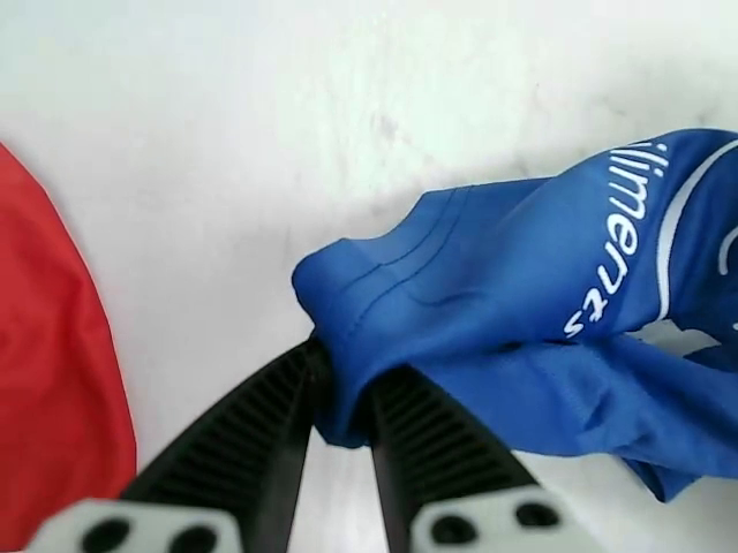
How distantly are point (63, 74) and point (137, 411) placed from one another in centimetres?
19.5

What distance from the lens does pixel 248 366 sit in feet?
0.765

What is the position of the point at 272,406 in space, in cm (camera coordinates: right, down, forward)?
(-1.9, 2.6, 10.5)

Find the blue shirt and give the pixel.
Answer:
(497,288)

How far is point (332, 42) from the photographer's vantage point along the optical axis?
260mm

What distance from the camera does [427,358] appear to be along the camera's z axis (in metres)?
0.126

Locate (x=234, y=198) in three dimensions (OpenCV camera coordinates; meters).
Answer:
(-0.065, -0.037, 0.252)

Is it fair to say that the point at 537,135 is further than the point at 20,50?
No

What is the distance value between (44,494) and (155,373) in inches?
2.64

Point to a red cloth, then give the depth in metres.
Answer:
(46, 380), 0.236 metres

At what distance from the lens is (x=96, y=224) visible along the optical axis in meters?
0.265

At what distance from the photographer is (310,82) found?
0.258 meters

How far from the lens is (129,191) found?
26.5 centimetres

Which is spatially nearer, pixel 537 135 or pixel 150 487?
pixel 150 487

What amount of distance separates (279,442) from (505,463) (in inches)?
1.58

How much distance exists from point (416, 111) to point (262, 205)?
0.085 meters

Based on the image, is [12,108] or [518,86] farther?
[12,108]

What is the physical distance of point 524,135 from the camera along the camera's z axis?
0.230 meters

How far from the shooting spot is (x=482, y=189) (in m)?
0.202
